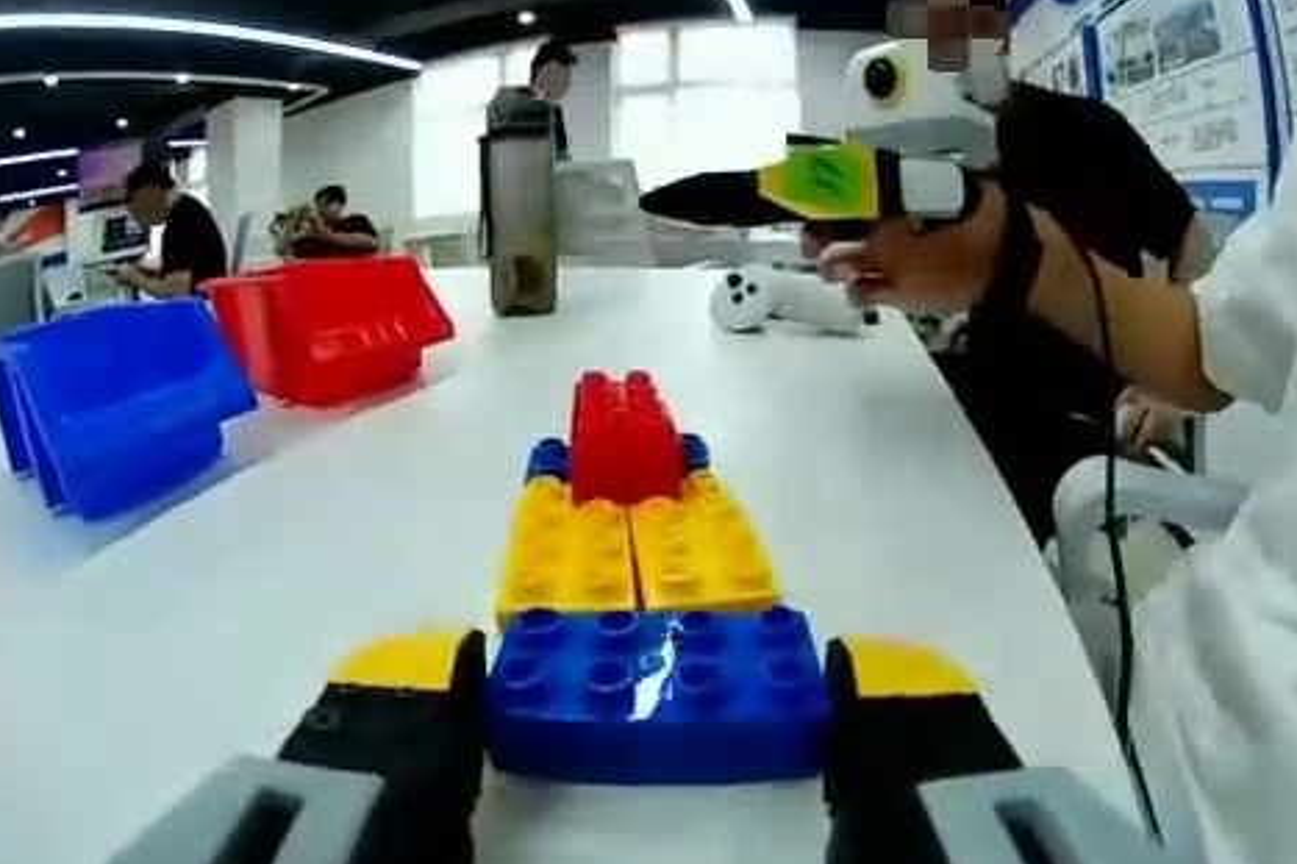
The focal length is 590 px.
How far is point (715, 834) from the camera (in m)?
0.083
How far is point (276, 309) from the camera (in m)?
0.297
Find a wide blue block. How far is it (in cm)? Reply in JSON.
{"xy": [656, 726], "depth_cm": 8.8}
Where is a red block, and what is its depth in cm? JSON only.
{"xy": [626, 434], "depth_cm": 16.6}
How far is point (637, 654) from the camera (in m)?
0.106
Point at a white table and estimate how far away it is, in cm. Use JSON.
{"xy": [262, 601], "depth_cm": 14.4}
